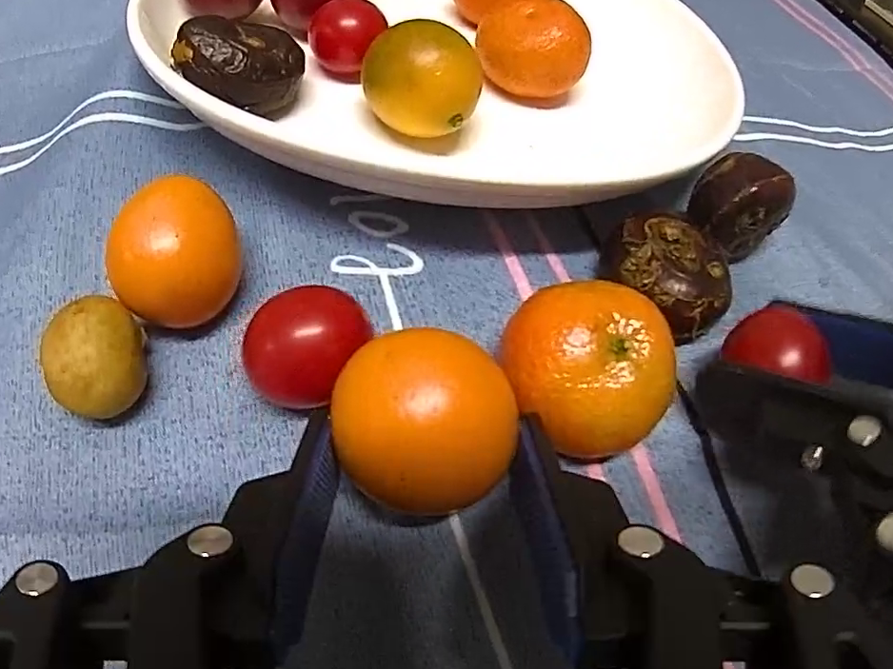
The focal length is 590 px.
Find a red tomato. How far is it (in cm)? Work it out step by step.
Location: (306, 344)
Opposite edges: (263, 399), (338, 288)
Size in pixels = √((338 − 263)² + (399 − 288)²) = 134 px
Actual size ≈ 3.0 cm
Depth = focal length × actual size ÷ size in pixels = 590 × 3.0 ÷ 134 = 13.2 cm
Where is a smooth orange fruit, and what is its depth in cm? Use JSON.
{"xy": [425, 419], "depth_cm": 10.1}
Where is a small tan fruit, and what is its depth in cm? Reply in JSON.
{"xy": [94, 357], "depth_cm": 11.5}
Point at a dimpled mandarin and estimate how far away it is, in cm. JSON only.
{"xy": [589, 368], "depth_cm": 12.0}
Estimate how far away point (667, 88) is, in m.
0.237
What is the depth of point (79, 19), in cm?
24.6
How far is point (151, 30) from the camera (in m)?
0.181
